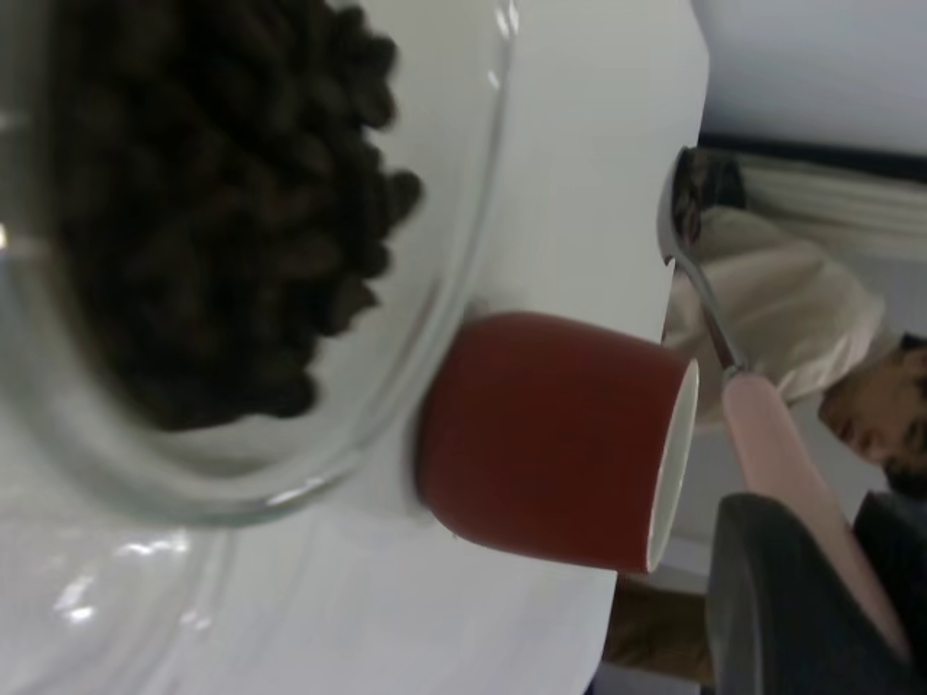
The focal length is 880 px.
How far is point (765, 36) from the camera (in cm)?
75.4
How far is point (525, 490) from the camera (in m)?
0.31
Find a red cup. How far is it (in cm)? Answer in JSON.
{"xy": [551, 433], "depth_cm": 30.8}
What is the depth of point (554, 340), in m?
0.32
